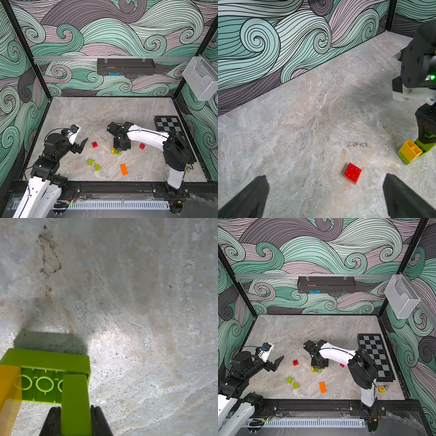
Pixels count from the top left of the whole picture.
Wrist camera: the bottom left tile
> farther from camera: the lime leg @ (75, 395) or pixel (116, 336)? Reply in plain English.
Between the lime leg @ (75, 395) and pixel (116, 336), the more distant from the lens is pixel (116, 336).
> Tell me the distance between the camera and pixel (67, 390). A rough figure will do. Reply in plain English.
Pixel (67, 390) lies at roughly 8 cm from the camera.
> Camera distance of pixel (33, 358)? A rough figure will do. Reply in plain English.
Looking through the camera, pixel (33, 358) is about 11 cm away.
> Say which is nearer to the lens: pixel (57, 405) or pixel (37, 245). Reply in plain English.
Looking at pixel (57, 405) and pixel (37, 245), the camera sits closer to pixel (37, 245).
> Find the distance between pixel (196, 283) and the camera. A rough figure will do. Reply in plain English.
Relative to the camera, pixel (196, 283) sits at a depth of 13 cm.
> Estimate how far from the lens pixel (1, 426) is. A rough figure will do. Reply in plain English.
The estimated depth of pixel (1, 426) from the camera is 8 cm.
> Measure how far pixel (196, 283) and the lime leg @ (75, 395) are from each other. A rough figure will do. Reply in plain English.
Pixel (196, 283) and the lime leg @ (75, 395) are 11 cm apart.
